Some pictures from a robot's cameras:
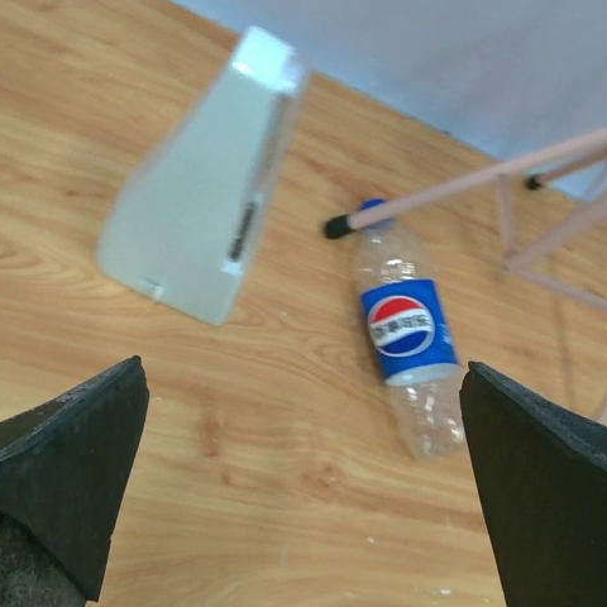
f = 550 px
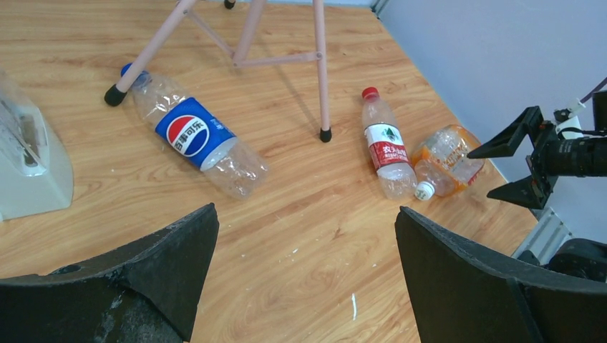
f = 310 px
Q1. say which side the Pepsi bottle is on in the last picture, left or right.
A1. left

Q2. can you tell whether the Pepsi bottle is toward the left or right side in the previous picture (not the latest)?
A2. right

